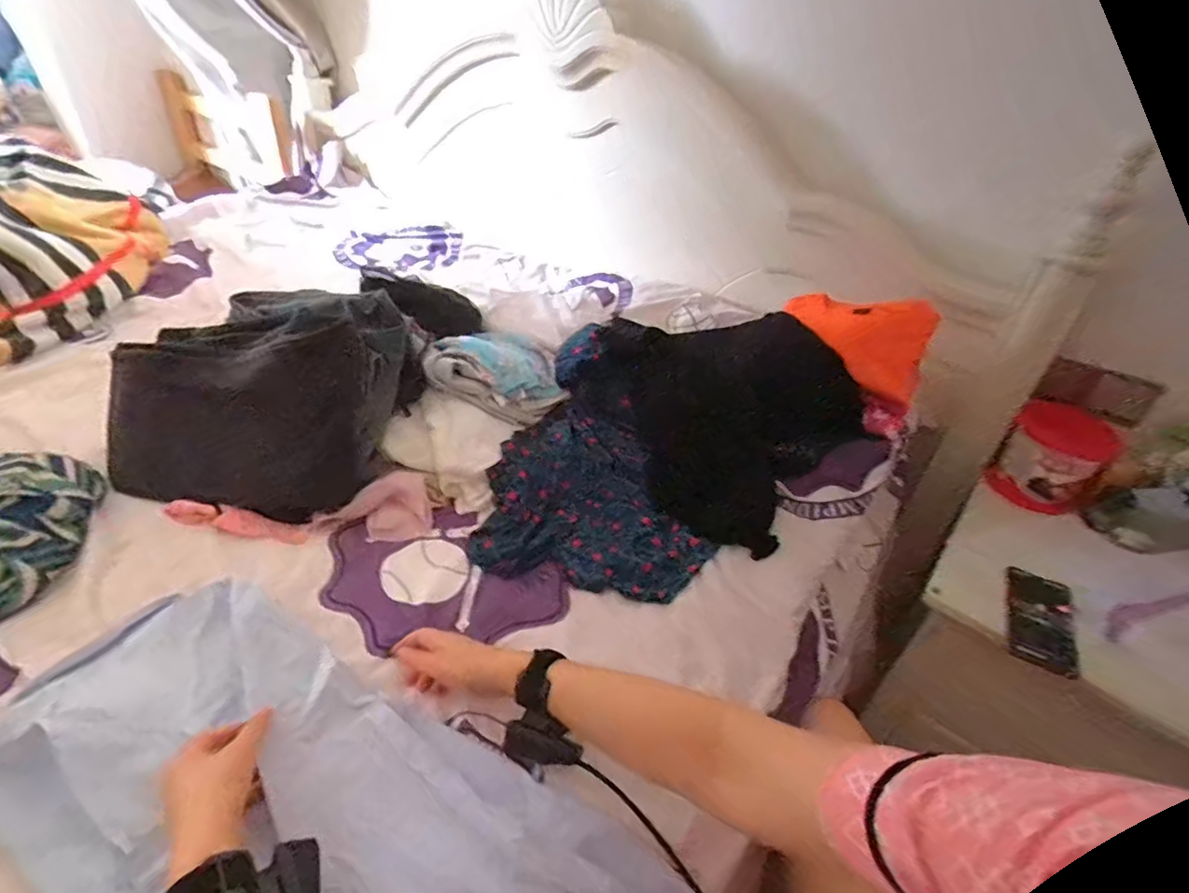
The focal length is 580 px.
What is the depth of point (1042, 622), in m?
0.723
